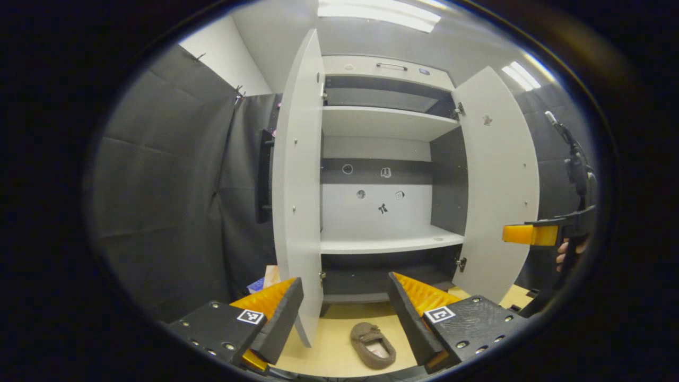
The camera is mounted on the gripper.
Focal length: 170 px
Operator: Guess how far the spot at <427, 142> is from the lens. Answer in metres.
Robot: Seen from the camera, the spot at <427, 142> lies at a depth of 0.665 m.
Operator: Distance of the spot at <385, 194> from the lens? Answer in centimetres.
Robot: The camera sees the spot at <385, 194> at a depth of 66.0 cm.
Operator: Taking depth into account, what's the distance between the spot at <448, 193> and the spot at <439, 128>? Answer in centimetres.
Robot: The segment joining the spot at <448, 193> and the spot at <439, 128> has a length of 27.9 cm.
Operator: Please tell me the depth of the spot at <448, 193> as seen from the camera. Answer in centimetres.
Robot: From where the picture was taken, the spot at <448, 193> is about 53.8 cm away.
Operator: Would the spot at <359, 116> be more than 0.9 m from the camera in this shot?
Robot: no
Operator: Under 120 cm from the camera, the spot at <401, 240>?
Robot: yes
